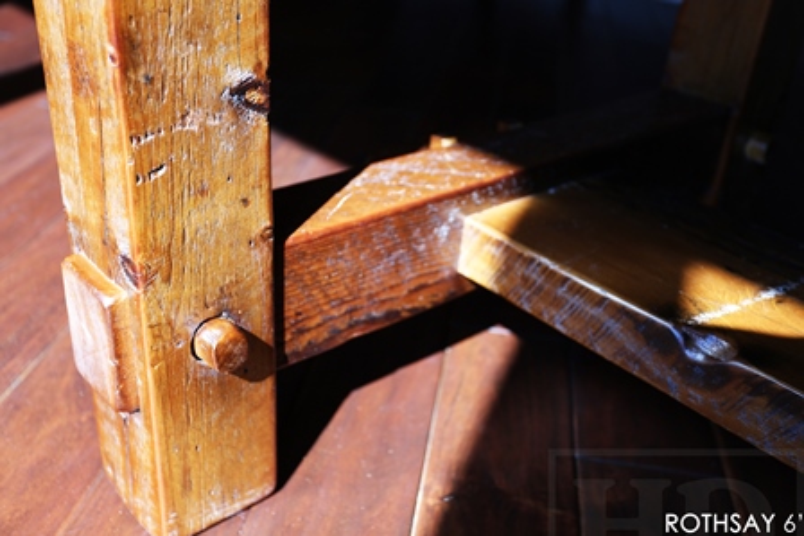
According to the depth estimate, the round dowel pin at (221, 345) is 64cm from the camera.
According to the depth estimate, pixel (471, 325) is 87cm from the camera.
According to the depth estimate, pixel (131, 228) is 60cm from the camera.
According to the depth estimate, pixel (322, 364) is 82cm from the camera.
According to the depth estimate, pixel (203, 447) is 67cm from the camera.
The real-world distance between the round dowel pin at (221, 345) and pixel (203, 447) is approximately 6cm.
